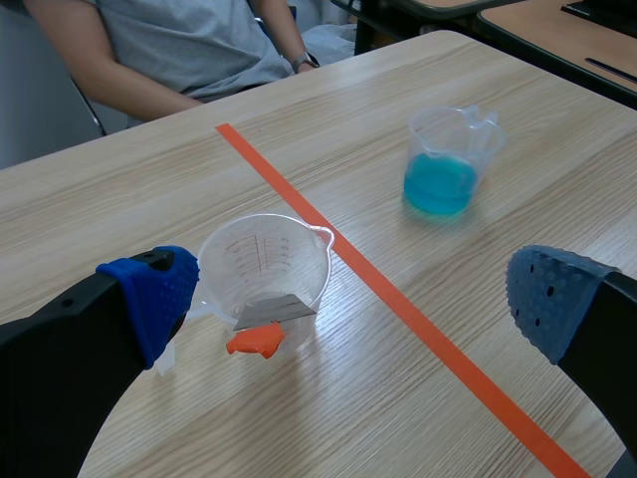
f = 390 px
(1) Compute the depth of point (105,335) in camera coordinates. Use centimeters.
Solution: 7.9cm.
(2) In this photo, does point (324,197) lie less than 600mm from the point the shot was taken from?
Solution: Yes.
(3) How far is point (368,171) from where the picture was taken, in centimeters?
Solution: 47.4cm.
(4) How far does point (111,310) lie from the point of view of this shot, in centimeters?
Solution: 8.1cm.
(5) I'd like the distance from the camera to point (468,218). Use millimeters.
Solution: 428mm.
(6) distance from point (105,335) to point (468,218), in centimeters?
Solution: 40.8cm.
